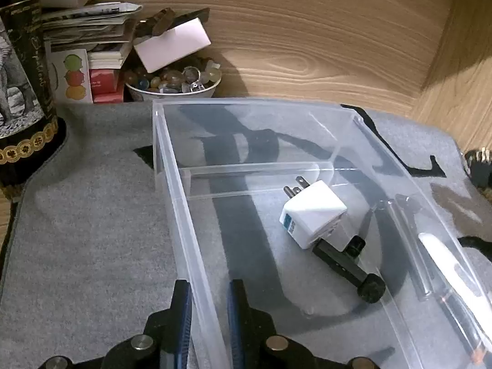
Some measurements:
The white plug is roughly 4.3 cm across.
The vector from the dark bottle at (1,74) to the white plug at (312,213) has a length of 22.3 cm.
